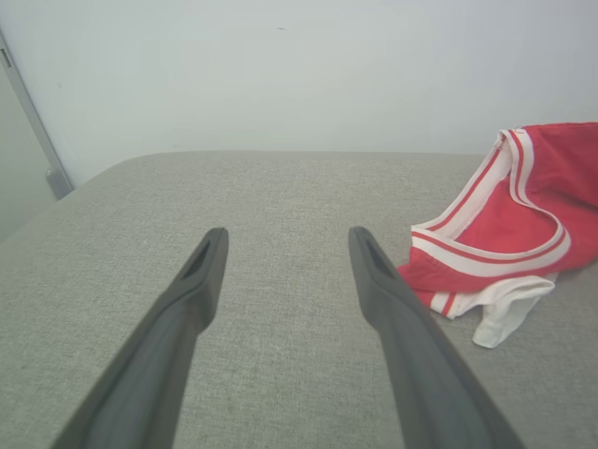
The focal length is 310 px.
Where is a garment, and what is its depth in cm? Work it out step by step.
Position in the image: (531, 212)
Opposite edges: (510, 129), (588, 263)
Size in the image = √((588 - 510)² + (263 - 129)²) = 155 px
Physical size ≈ 12.0 cm
Distance from the camera = focal length × physical size / size in the image = 310 × 12.0 / 155 = 24.0 cm
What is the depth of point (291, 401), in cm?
17.7
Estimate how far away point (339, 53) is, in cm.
57.1
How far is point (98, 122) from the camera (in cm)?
72.1
